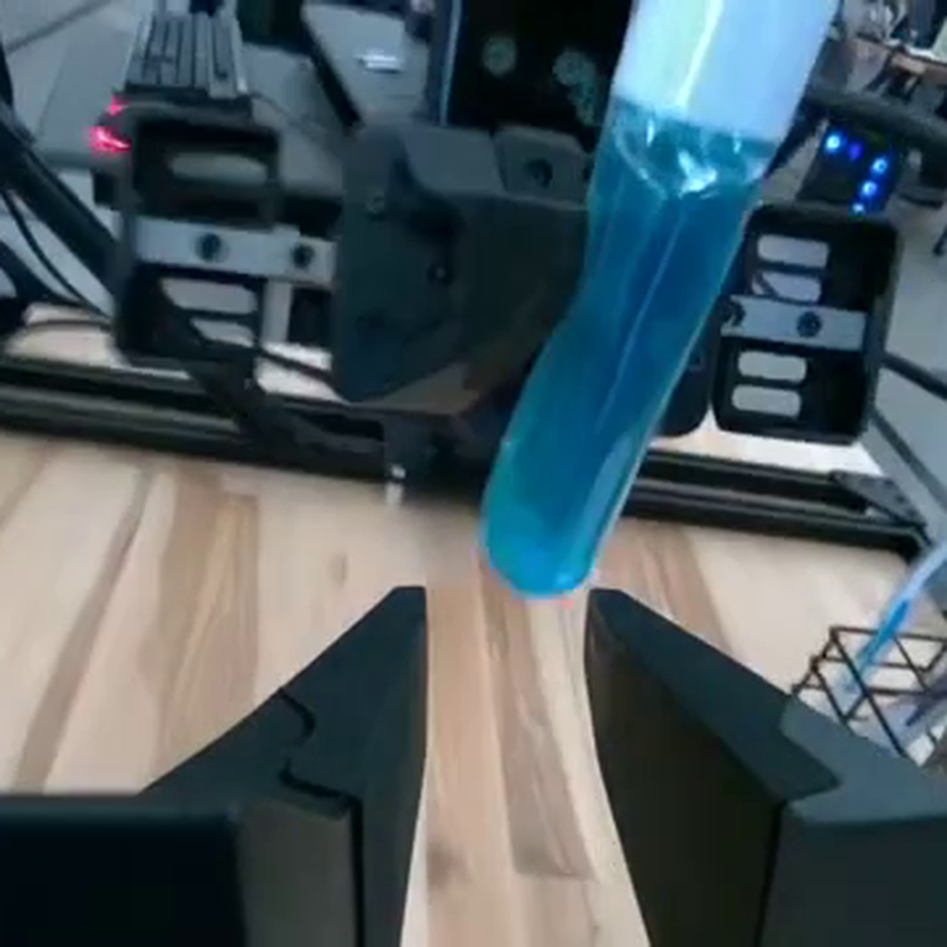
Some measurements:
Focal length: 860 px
What's the along-axis gap between the gripper tips and the white cap in centimetres?
Looks like 1.5 cm.
alignment move for the white cap in centimetres?
Move 2.4 cm to the right and 6.7 cm up to align with the white cap.
